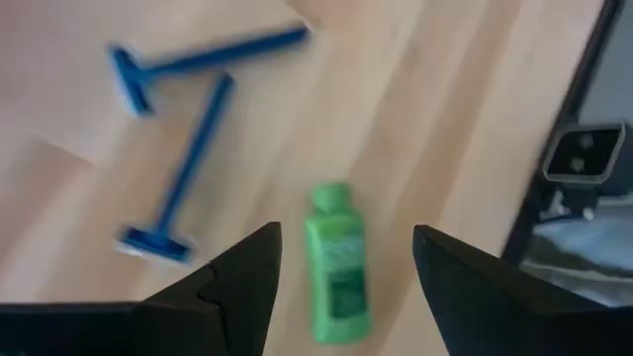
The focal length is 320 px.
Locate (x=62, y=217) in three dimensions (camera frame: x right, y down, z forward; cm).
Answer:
(-15.0, 2.1, 18.5)

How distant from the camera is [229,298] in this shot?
61 millimetres

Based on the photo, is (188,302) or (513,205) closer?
(188,302)

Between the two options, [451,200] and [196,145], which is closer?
[196,145]

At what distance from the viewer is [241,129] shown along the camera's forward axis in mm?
206

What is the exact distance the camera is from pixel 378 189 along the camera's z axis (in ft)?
0.75

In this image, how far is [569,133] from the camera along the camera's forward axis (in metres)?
0.24

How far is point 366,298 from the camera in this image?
0.21m

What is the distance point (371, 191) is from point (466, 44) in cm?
13.5

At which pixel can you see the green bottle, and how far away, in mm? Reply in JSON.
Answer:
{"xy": [338, 261], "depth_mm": 197}

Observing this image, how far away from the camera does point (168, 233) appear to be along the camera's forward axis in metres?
0.20

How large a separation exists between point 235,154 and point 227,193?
1.00 inches

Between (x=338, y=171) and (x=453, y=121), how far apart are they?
0.321ft

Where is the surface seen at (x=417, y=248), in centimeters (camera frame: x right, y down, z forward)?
(3.2, 2.2, 10.4)

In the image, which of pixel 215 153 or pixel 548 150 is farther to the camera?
pixel 548 150

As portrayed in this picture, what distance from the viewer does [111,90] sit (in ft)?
0.62

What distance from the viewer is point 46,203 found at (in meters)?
0.18

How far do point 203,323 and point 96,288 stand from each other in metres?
0.19
